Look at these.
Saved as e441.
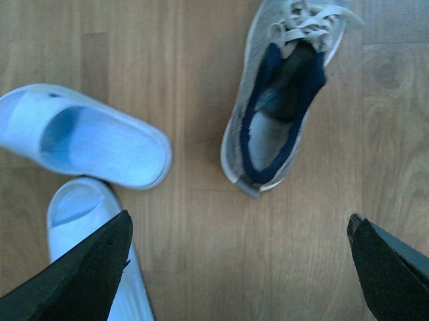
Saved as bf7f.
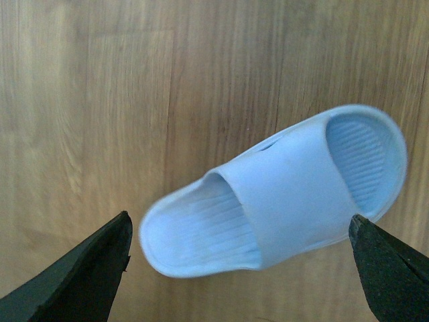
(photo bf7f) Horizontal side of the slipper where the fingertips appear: left
